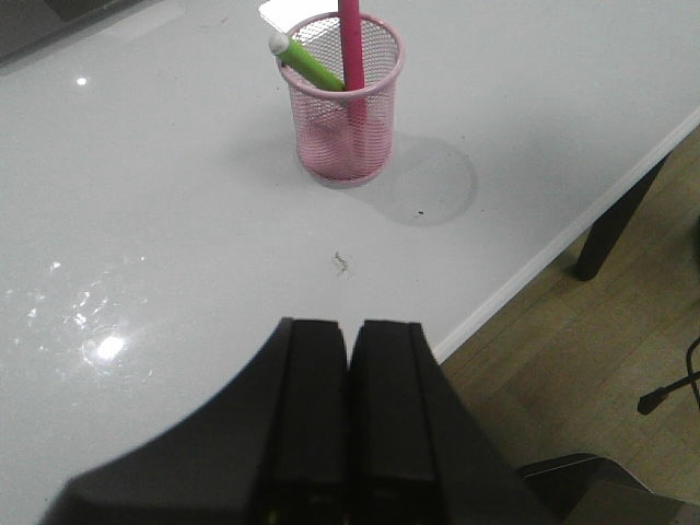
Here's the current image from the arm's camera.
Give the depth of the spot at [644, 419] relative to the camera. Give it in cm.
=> 110.0 cm
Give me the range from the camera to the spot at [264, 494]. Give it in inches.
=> 2.7 in
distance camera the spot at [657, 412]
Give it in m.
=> 1.105 m
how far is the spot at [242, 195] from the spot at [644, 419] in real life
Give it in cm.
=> 103.8 cm
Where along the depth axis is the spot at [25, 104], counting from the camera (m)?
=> 0.493 m
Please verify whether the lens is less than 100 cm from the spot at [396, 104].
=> yes
